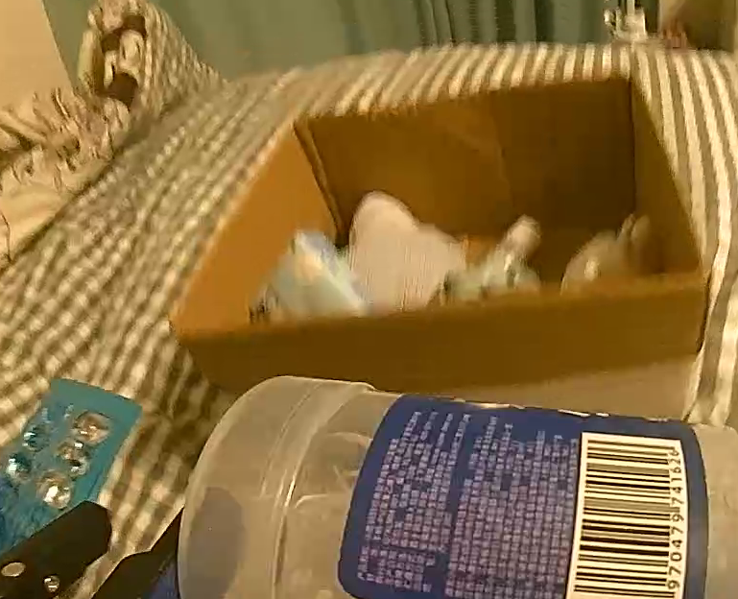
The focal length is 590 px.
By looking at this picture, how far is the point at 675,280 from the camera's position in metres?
0.180

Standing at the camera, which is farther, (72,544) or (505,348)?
(505,348)

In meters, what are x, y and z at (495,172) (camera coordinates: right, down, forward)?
(0.077, -0.080, 0.360)

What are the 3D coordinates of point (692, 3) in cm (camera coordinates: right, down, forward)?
(104.9, -104.0, 163.5)

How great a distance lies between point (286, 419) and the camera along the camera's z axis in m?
0.100

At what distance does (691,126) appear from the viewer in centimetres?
41.1

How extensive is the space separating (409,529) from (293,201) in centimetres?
27.8

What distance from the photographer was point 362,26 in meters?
2.058

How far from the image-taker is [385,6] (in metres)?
1.998

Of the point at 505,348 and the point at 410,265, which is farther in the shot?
the point at 410,265

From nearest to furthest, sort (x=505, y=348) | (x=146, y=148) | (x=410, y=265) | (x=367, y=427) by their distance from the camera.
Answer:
(x=367, y=427), (x=505, y=348), (x=410, y=265), (x=146, y=148)

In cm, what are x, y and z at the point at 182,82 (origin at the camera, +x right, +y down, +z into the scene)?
(-22.9, -26.0, 66.3)

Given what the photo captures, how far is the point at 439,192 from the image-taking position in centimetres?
37.7

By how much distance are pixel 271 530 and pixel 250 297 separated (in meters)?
0.205

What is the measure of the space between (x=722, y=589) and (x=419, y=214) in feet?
1.105

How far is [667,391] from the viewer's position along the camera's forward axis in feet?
0.705

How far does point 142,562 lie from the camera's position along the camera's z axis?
0.295ft

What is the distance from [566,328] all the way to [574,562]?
137 mm

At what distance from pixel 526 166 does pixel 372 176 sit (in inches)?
3.78

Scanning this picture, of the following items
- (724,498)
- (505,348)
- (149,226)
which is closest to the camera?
(724,498)

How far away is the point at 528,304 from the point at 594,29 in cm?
200.8

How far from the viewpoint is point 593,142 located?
1.075 feet

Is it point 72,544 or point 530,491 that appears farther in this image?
point 72,544
